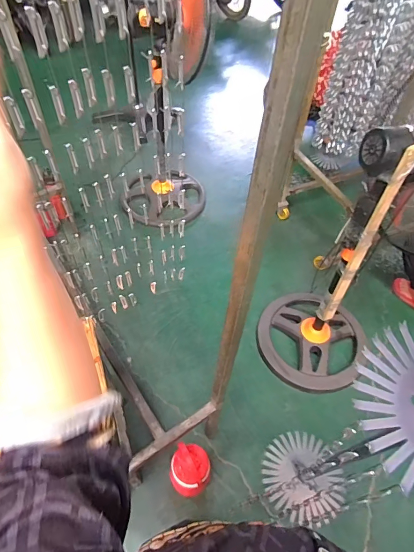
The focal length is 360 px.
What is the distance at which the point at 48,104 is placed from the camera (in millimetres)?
344

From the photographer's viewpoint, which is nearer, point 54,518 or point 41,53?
point 54,518

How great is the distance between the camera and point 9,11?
282mm

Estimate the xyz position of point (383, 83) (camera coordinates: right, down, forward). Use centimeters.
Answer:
(80.3, -87.7, 165.8)

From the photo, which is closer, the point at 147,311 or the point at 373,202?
the point at 373,202

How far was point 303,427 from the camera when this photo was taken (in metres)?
1.445

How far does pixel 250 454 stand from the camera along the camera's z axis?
1385 millimetres

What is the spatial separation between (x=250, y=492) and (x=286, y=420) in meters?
0.311

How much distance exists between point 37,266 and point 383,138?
0.902m

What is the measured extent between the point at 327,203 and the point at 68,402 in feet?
7.171

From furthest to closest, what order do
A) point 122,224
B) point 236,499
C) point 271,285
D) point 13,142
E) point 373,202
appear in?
point 271,285 → point 236,499 → point 373,202 → point 122,224 → point 13,142

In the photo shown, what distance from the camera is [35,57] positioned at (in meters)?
0.312

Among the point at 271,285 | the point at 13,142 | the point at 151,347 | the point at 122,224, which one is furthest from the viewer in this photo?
the point at 271,285

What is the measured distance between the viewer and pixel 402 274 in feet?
6.197

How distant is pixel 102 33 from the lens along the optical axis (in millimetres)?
331

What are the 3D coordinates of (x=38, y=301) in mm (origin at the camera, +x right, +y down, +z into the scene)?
(-117, 17, 253)

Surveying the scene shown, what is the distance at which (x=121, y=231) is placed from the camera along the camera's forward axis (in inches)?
20.25

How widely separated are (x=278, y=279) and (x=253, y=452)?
783 mm

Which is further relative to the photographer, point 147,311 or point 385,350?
point 147,311

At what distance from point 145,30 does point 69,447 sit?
381mm

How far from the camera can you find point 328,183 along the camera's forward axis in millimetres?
1691

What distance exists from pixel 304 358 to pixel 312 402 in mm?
183

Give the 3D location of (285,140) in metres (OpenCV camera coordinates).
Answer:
(0.083, -0.142, 0.382)
